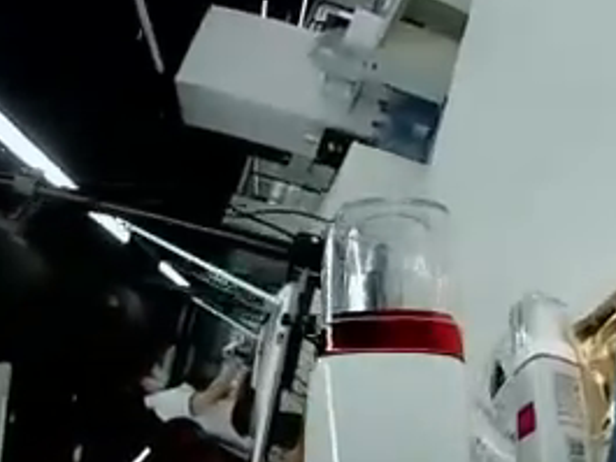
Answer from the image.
What is the distance between the point at (528, 300) and the point at (210, 82), measured point to point?
Options: 724 cm | 1157 cm | 453 cm | 1847 cm
453 cm
Please tell me whether the point at (528, 300) or the point at (398, 349) is farther from the camera.
Options: the point at (528, 300) | the point at (398, 349)
the point at (528, 300)
What is the depth value of the point at (305, 91)?
Options: 427 cm | 806 cm
427 cm
So how far away from us is the point at (210, 82) in this picture?
Options: 440 cm | 900 cm
440 cm
Compare the point at (340, 91) with the point at (510, 275): which one is closer to the camera?
Options: the point at (510, 275) | the point at (340, 91)
the point at (510, 275)
How far does the point at (319, 412) lie from the point of view of this shot?
Options: 6 cm | 10 cm
10 cm
